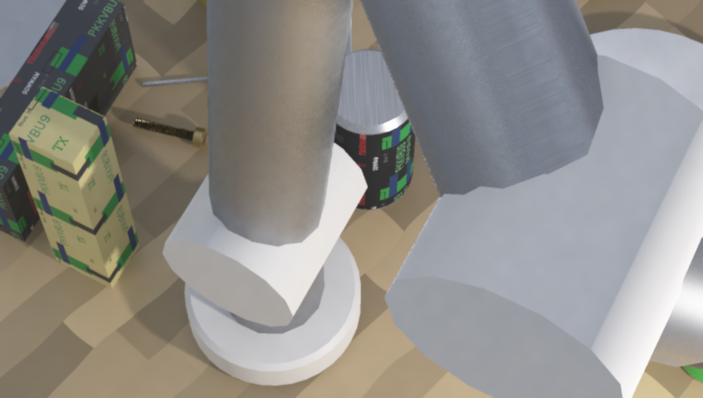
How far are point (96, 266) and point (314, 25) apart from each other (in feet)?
1.429

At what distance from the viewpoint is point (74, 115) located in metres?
1.033

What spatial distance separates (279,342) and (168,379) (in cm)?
8.6

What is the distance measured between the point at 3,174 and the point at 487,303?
25.24 inches

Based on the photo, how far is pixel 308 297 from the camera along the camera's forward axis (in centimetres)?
110.9

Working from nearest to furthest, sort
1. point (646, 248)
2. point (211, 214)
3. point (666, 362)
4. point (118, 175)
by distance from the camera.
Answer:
1. point (646, 248)
2. point (666, 362)
3. point (211, 214)
4. point (118, 175)

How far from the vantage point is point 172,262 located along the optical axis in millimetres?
1053

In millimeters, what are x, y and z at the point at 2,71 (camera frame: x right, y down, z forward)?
(-467, -170, 2246)

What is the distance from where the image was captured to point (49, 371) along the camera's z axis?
3.805 feet

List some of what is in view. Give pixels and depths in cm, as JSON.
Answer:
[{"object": "can", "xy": [375, 128], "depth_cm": 110.9}, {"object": "box", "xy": [76, 186], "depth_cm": 104.6}]

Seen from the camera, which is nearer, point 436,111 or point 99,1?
point 436,111

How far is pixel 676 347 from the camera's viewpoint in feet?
2.023

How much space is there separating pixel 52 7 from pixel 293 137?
1482 millimetres

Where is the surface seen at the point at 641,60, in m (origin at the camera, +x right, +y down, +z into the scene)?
(0.218, -0.104, 1.261)

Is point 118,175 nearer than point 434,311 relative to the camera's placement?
No

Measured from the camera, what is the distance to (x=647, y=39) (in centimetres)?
126.5

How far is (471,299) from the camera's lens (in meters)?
0.561

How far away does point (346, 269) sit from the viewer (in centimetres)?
115.7
